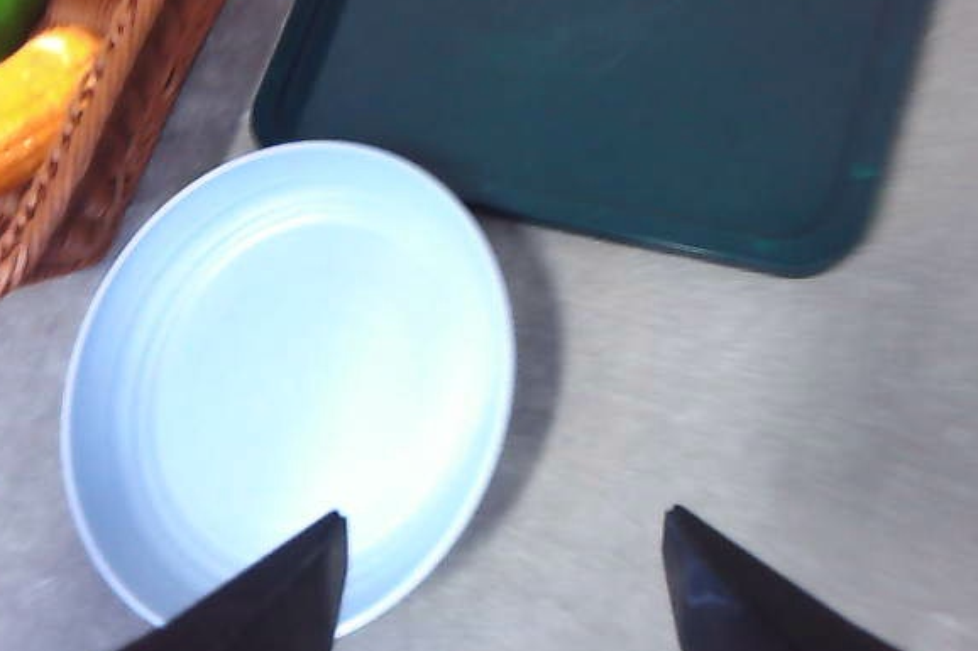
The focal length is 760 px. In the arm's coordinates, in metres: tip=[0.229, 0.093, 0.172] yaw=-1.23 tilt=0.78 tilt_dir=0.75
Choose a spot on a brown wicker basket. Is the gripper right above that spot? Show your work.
Brown wicker basket: pixel (154, 12)
Where the gripper would land: (669, 576)
Offset right in the image ≈ -0.182 m
Offset up in the image ≈ 0.218 m
Image right, in the arm's axes = (cos(yaw), sin(yaw)) = (cos(-1.23), sin(-1.23)) = (0.334, -0.942)
Image up, in the arm's axes = (-sin(yaw), cos(yaw)) = (0.942, 0.334)
Move = offset right · image right + offset up · image up = -0.182 · (0.334, -0.942) + 0.218 · (0.942, 0.334) = (0.145, 0.244) m
Target = tip + move = (0.229, 0.093) + (0.145, 0.244) = (0.374, 0.337) m
Distance to move = √(0.145² + 0.244²) = 0.284 m
Lined up (within 0.02 m)? 0.284 ≥ 0.02, so no
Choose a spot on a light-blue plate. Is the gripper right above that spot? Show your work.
Light-blue plate: pixel (293, 352)
Where the gripper would land: (669, 576)
Offset right in the image ≈ -0.152 m
Offset up in the image ≈ 0.092 m
Image right, in the arm's axes = (cos(yaw), sin(yaw)) = (cos(-1.23), sin(-1.23)) = (0.334, -0.942)
Image up, in the arm's axes = (-sin(yaw), cos(yaw)) = (0.942, 0.334)
Move = offset right · image right + offset up · image up = -0.152 · (0.334, -0.942) + 0.092 · (0.942, 0.334) = (0.036, 0.174) m
Target = tip + move = (0.229, 0.093) + (0.036, 0.174) = (0.265, 0.267) m
Distance to move = √(0.036² + 0.174²) = 0.178 m
Lined up (within 0.02 m)? 0.178 ≥ 0.02, so no
